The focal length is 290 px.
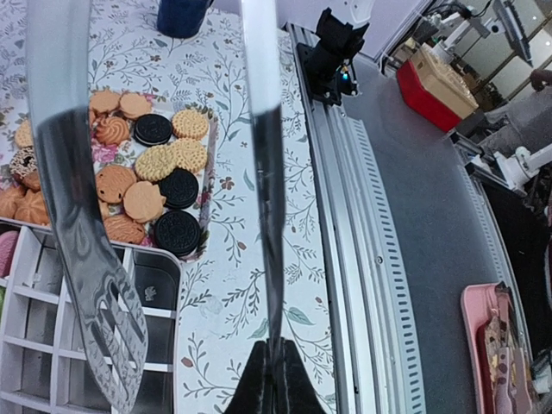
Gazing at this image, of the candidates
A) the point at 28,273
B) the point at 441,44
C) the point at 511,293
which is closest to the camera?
the point at 28,273

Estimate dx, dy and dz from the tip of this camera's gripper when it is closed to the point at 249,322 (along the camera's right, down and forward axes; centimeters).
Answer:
(-2.3, 6.4, 17.7)

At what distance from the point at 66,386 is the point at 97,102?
303 mm

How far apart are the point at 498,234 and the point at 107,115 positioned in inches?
33.44

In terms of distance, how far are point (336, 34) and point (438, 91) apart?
0.363m

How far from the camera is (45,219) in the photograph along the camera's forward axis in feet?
0.699

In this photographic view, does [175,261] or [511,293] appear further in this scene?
[511,293]

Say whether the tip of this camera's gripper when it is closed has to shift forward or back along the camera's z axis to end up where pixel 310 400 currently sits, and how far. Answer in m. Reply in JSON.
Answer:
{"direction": "back", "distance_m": 0.035}

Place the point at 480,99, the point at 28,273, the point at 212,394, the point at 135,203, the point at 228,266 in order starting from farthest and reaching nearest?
the point at 480,99 > the point at 228,266 > the point at 135,203 > the point at 212,394 > the point at 28,273

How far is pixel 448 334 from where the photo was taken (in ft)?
1.193

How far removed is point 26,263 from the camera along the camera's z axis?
17.7 centimetres

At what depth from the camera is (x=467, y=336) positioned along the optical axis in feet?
1.224

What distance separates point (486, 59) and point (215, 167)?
5.527m

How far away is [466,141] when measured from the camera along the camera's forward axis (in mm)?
733

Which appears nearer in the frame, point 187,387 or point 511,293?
point 187,387

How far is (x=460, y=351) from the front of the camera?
1.169 feet

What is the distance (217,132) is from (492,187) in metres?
0.799

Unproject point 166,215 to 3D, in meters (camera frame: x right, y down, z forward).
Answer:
(-0.103, 0.012, 0.273)

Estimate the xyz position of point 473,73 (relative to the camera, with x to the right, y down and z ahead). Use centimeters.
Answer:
(353.0, -227.3, 400.2)

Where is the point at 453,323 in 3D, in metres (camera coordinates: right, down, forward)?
(0.284, 0.190, 0.379)

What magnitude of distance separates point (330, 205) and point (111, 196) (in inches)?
10.58

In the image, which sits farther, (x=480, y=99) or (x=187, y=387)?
(x=480, y=99)

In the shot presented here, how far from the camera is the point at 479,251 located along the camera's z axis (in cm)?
51.0

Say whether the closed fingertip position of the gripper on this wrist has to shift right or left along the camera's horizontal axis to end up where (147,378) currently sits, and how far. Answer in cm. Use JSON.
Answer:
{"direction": "left", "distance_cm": 10.5}

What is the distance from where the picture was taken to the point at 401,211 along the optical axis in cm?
44.8

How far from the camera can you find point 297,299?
0.995 ft

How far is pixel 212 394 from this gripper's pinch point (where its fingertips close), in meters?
0.182
